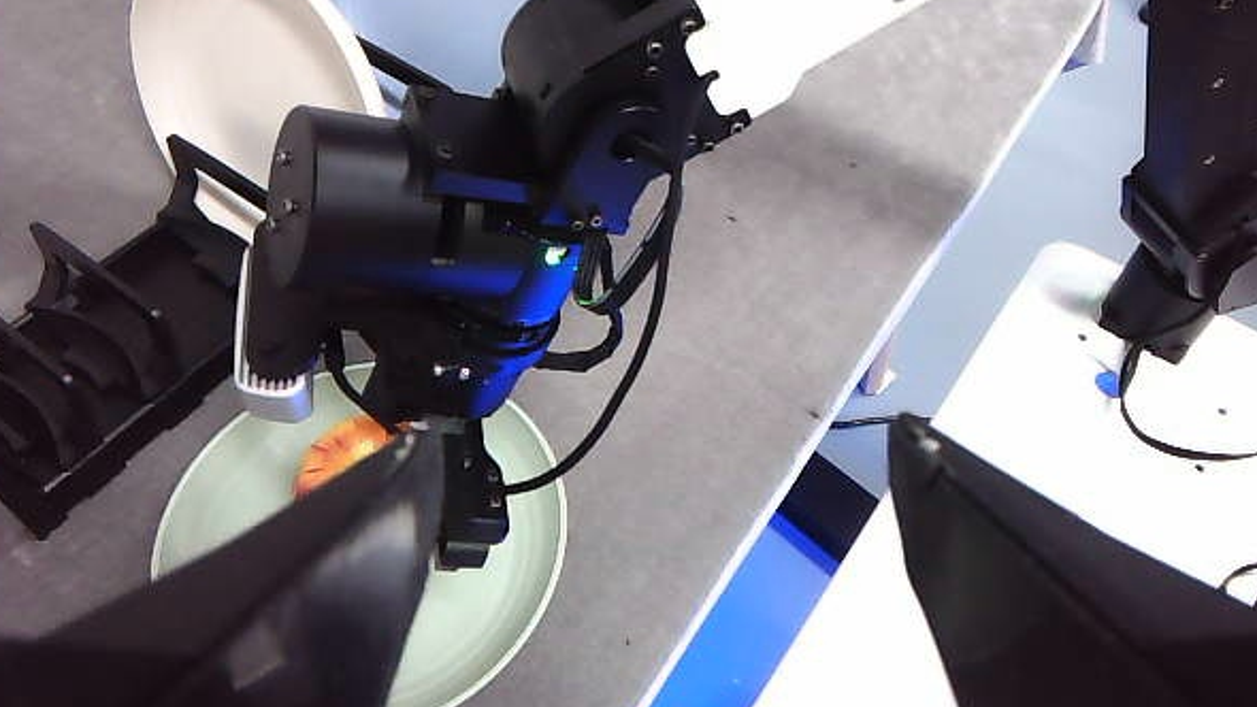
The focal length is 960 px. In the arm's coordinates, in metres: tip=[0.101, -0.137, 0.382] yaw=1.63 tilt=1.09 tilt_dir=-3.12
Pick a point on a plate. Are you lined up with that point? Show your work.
Plate: pixel (514, 595)
Going straight down, the gripper lands: below the image
Gap right in the image ≈ -0.051 m
Gap up in the image ≈ 0.128 m
Image right, in the arm's axes = (cos(yaw), sin(yaw)) = (cos(1.63), sin(1.63)) = (-0.059, 0.998)
Image up, in the arm's axes = (-sin(yaw), cos(yaw)) = (-0.998, -0.059)
Move = gap right * image right + gap up * image up = -0.051 * (-0.059, 0.998) + 0.128 * (-0.998, -0.059) = (-0.125, -0.058) m
Target = tip + move = (0.101, -0.137) + (-0.125, -0.058) = (-0.024, -0.195) m
Distance to move = sqrt((-0.125)^2 + (-0.058)^2) = 0.138 m
Lined up (within 0.02 m)? 0.138 >= 0.02, so no
